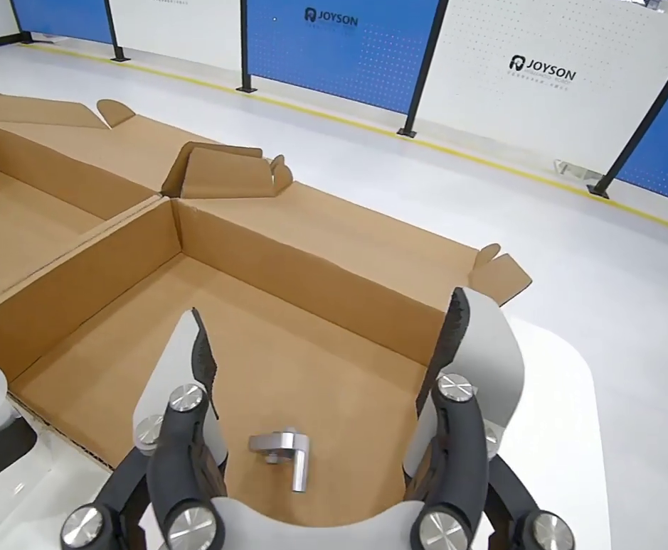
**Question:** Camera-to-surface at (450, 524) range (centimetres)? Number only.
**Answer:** 5.7

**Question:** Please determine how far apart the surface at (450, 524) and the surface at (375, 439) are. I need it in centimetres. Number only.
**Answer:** 21.7

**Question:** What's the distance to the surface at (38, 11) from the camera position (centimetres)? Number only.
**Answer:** 295.3

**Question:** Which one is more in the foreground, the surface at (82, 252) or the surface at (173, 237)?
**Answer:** surface at (82, 252)

